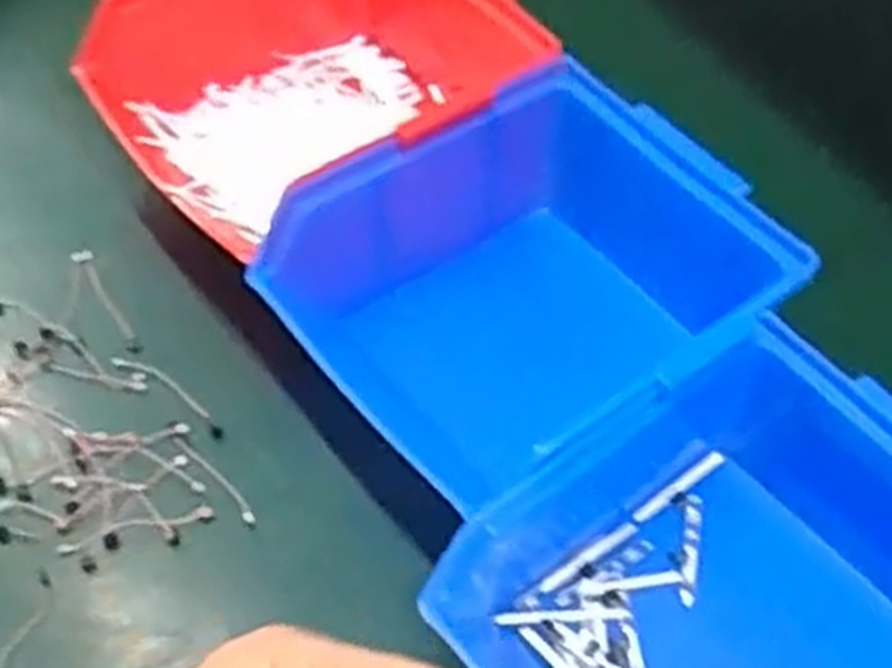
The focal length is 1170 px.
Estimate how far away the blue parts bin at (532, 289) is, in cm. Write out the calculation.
Endpoints: (340, 394), (683, 134)
Real size ≈ 14.0 cm
Apparent size = sqrt((683 - 340)^2 + (394 - 134)^2) = 430 px
Depth = focal length * real size / apparent size = 1170 * 14.0 / 430 = 38.1 cm
